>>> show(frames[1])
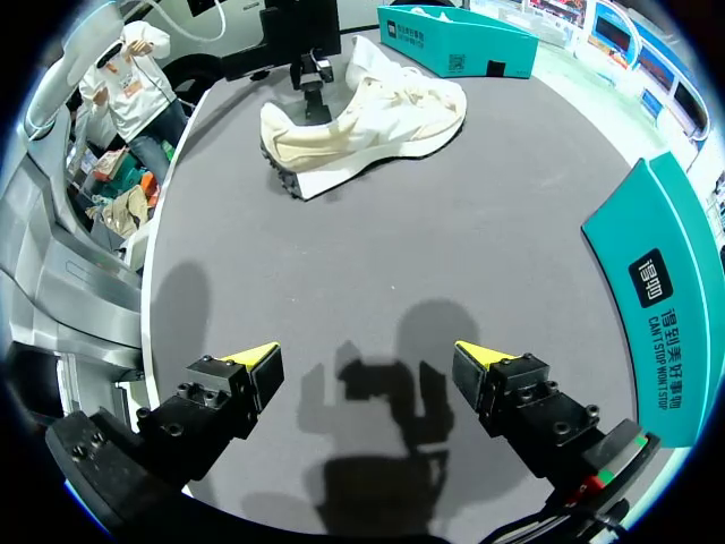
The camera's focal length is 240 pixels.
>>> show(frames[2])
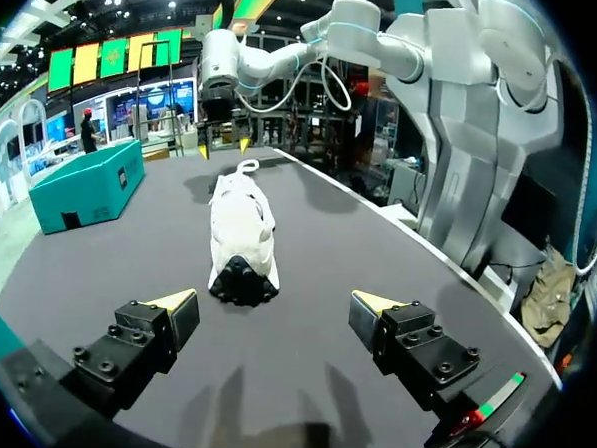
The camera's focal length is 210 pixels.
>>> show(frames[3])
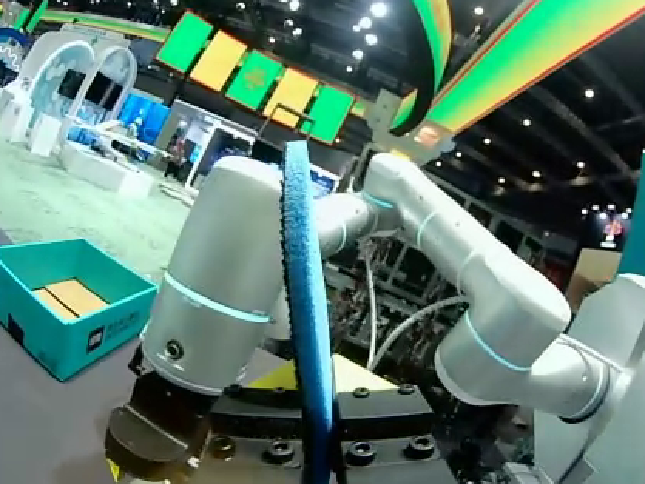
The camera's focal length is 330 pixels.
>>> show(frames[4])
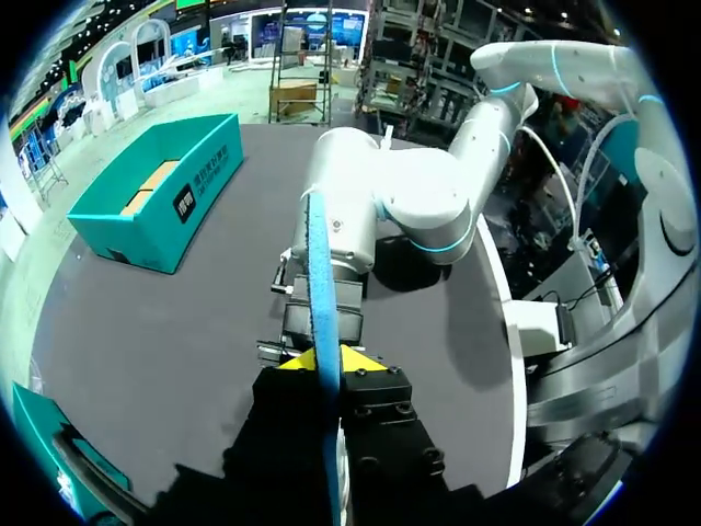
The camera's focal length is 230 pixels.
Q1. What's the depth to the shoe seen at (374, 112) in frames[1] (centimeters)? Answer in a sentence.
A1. It's roughly 21.6 centimeters from the lens.

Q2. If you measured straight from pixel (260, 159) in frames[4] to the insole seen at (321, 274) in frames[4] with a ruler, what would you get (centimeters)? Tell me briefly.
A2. Around 57.1 centimeters.

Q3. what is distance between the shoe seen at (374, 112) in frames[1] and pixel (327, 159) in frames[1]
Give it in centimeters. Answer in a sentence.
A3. The distance is about 7.3 centimeters.

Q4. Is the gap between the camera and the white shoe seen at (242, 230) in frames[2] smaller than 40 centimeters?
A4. yes

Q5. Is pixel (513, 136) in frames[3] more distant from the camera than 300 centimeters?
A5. yes

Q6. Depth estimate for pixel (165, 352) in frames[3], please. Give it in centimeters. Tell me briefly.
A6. Roughly 21.8 centimeters from the viewpoint.

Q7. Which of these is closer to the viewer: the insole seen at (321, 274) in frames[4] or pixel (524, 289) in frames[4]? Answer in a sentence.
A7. The insole seen at (321, 274) in frames[4] is nearer the lens.

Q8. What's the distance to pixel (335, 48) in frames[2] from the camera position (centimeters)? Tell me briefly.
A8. Maybe 36.6 centimeters.

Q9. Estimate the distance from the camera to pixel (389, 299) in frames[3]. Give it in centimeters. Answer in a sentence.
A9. That's 235.1 centimeters.

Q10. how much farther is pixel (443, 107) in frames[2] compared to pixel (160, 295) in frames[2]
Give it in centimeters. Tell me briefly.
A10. 14.8 centimeters more distance.

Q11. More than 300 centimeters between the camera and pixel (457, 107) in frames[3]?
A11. yes

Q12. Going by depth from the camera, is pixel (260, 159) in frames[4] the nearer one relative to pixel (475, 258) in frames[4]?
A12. no

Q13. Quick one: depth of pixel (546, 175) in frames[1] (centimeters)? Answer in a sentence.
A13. It's roughly 25.5 centimeters from the lens.

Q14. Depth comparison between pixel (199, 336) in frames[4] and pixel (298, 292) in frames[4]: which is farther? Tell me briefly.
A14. Pixel (199, 336) in frames[4], by depth.

